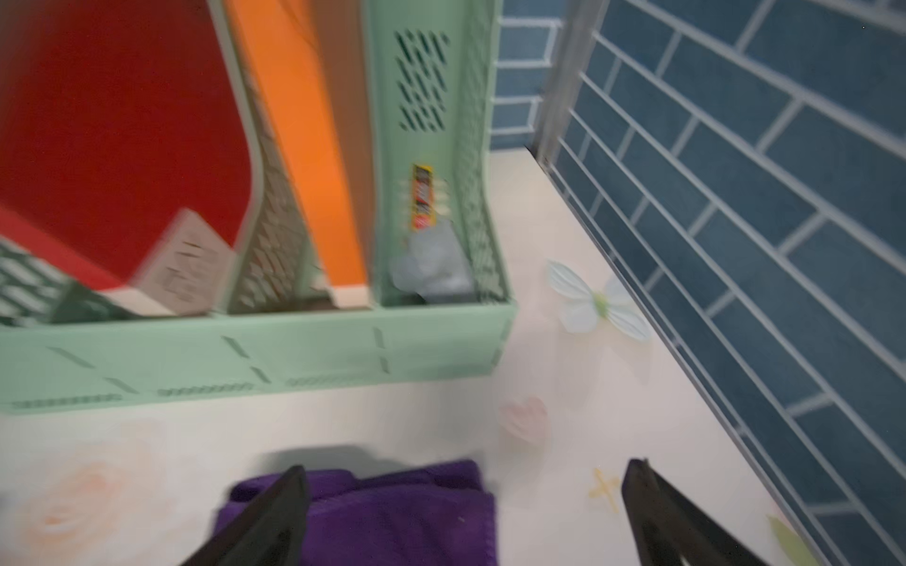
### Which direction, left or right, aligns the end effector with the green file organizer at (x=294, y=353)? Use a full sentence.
Measured against the claw, the green file organizer at (x=294, y=353) lies left.

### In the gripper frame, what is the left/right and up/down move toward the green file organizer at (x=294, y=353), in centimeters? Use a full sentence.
To center the green file organizer at (x=294, y=353) on the tool axis, the gripper moves 10.2 cm to the left and 3.3 cm down.

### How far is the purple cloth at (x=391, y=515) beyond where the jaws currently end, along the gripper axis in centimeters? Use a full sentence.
Counting only the direction the gripper points, the purple cloth at (x=391, y=515) is ahead of the jaw tips by 5.1 cm.

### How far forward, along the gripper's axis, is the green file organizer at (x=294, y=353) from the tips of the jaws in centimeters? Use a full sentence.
The approach depth from the fingertips to the green file organizer at (x=294, y=353) is about 9.8 cm.

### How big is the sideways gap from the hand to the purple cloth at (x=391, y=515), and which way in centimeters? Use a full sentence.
The lateral move that lines the hand up with the purple cloth at (x=391, y=515) is 3.9 cm to the left.

